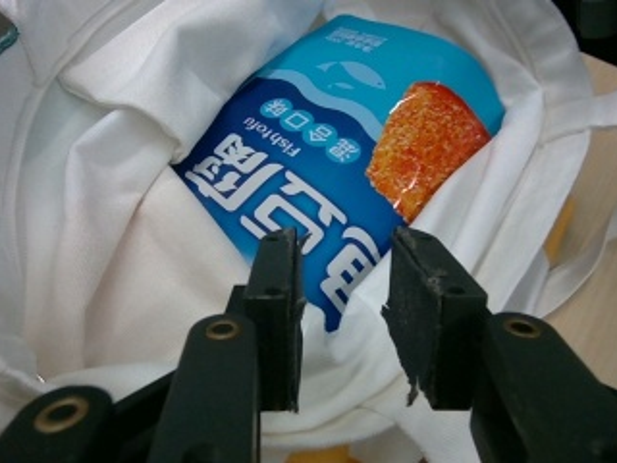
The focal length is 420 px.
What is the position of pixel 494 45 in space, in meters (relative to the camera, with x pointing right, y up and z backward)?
(0.112, 0.112, -0.250)

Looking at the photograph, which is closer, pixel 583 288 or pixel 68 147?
pixel 68 147

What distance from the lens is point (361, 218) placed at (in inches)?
7.70

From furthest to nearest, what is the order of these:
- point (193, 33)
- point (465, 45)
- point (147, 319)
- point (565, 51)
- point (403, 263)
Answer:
point (465, 45), point (565, 51), point (193, 33), point (147, 319), point (403, 263)

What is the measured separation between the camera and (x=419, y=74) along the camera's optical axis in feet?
0.761

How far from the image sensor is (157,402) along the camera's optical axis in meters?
0.068

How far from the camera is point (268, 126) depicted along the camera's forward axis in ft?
0.719

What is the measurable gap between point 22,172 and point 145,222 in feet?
0.161

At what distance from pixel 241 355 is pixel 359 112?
0.180 m

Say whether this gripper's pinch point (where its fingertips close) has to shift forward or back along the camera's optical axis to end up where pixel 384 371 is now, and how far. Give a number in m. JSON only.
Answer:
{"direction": "forward", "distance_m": 0.022}

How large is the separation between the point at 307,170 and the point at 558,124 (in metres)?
0.136

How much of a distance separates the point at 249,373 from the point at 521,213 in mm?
169

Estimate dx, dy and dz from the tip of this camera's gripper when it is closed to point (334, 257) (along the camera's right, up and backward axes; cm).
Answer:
(0.1, -0.4, -7.3)

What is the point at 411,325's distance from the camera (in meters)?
0.086

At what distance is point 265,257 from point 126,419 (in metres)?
0.041

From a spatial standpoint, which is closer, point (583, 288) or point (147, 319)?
point (147, 319)

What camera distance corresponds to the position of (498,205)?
0.611ft

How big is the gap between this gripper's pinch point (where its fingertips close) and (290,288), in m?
0.037

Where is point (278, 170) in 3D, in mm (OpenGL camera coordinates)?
(-15, 30, -204)

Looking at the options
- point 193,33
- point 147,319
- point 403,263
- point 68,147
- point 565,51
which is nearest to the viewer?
point 403,263

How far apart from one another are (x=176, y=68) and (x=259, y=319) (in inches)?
6.36

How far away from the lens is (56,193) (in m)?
0.168

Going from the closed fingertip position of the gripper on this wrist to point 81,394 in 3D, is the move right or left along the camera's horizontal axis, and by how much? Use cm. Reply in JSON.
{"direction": "left", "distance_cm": 4.3}

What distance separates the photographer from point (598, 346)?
0.245 metres

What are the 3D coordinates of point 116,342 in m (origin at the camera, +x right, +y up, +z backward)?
(-0.071, -0.041, -0.154)

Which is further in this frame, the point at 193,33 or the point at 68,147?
the point at 193,33

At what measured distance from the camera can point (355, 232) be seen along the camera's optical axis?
0.193 m
